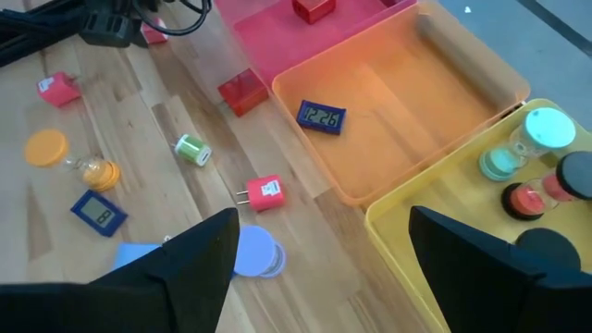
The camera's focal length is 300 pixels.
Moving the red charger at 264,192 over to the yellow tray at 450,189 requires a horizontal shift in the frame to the right.
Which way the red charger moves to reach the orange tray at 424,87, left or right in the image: right.
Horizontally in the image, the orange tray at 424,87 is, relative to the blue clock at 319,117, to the right.
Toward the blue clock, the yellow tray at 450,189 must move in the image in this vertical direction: up.
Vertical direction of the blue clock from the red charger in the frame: up
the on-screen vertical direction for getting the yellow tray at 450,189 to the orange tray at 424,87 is up
